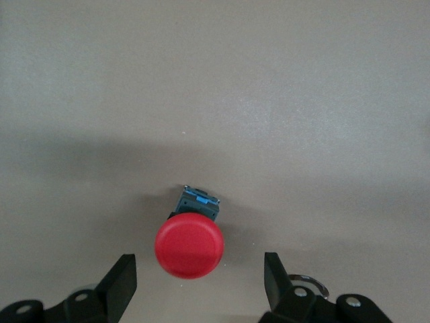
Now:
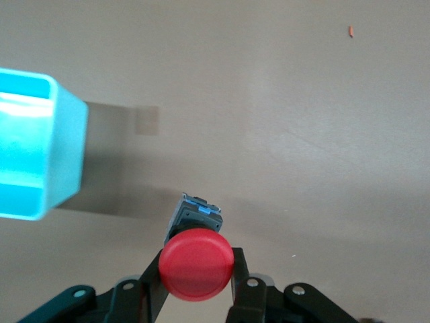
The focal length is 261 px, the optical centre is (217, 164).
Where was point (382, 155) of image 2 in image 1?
[316, 60]
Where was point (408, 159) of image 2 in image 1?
[353, 66]
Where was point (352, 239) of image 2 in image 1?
[276, 175]
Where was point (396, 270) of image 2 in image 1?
[335, 216]
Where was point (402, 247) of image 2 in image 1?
[342, 186]
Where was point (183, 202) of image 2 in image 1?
moved
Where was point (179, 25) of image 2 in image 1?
out of view
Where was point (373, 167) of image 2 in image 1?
[303, 77]
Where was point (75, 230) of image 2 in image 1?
out of view
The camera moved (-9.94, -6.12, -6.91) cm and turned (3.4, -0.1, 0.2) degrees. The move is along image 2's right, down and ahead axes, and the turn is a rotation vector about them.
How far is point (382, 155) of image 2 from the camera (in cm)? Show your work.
In image 1: (316, 60)
Lens distortion: small
Corrected for the turn = (316, 60) rotated by (-3.4, 0.1, -0.2) degrees = (314, 77)
Shift in y = 77 - 155 = -78 px
Pixels from centre = 77 - 164 = -87 px
Depth = (focal length · move down - pixels from centre · move ahead) / shift = (261 · (-6.12) - (-87) · (-6.91)) / (-78) = (-1597.32 - 601.17) / (-78) = -2198.49 / (-78) = 28.2 cm
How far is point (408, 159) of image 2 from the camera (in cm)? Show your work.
In image 1: (353, 66)
Lens distortion: small
Corrected for the turn = (353, 66) rotated by (-3.4, 0.1, -0.2) degrees = (351, 83)
Shift in y = 83 - 159 = -76 px
Pixels from centre = 83 - 164 = -81 px
Depth = (focal length · move down - pixels from centre · move ahead) / shift = (261 · (-6.12) - (-81) · (-6.91)) / (-76) = (-1597.32 - 559.71) / (-76) = -2157.03 / (-76) = 28.4 cm
